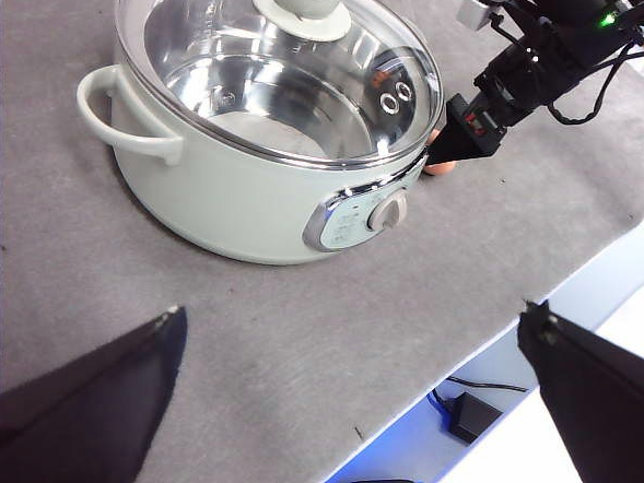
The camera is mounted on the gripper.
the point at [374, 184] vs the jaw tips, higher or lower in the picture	higher
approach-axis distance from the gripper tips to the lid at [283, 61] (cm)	35.6
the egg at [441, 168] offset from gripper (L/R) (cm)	9.2 right
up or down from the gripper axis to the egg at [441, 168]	down
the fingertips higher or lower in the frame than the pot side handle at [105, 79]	lower
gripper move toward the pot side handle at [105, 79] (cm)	15.4 left / 4.6 up / 20.3 forward
